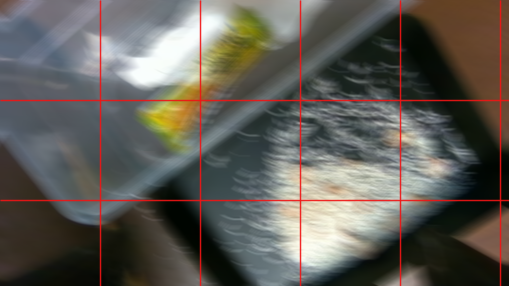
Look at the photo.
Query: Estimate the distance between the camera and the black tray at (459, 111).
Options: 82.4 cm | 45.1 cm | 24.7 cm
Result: 24.7 cm
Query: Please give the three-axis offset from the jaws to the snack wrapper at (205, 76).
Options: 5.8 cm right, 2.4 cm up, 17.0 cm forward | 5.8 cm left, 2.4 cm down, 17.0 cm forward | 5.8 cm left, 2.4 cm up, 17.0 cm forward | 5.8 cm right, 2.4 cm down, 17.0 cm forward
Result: 5.8 cm left, 2.4 cm up, 17.0 cm forward
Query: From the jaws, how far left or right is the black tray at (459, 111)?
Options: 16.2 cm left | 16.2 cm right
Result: 16.2 cm right
